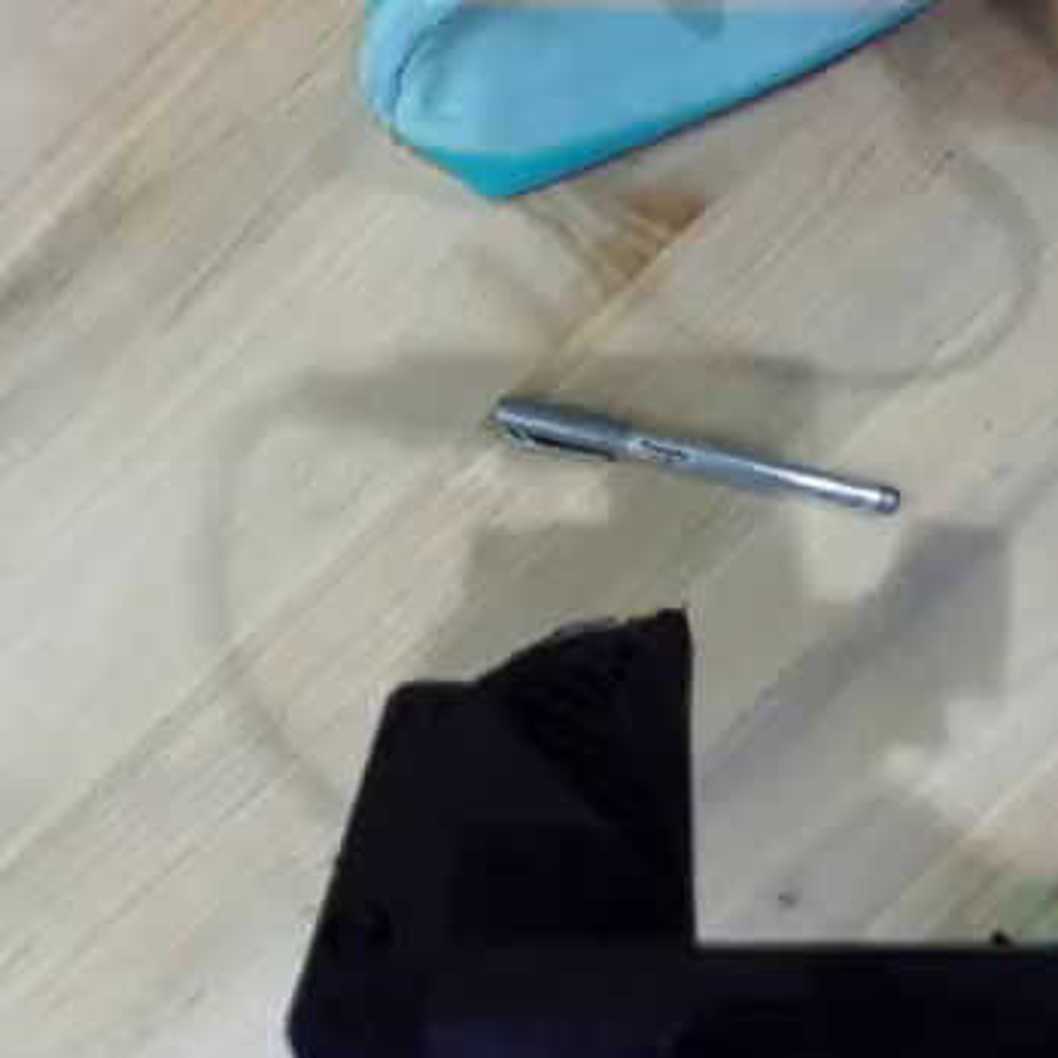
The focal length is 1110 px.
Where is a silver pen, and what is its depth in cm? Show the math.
Pixel: (697, 457)
Opposite edges: (491, 414), (900, 493)
Apparent size = sqrt((900 - 491)^2 + (493 - 414)^2) = 417 px
Actual size ≈ 14.3 cm
Distance = focal length * actual size / apparent size = 1110 * 14.3 / 417 = 38.1 cm
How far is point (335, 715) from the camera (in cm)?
37.9
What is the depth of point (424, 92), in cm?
31.4
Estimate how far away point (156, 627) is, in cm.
37.0
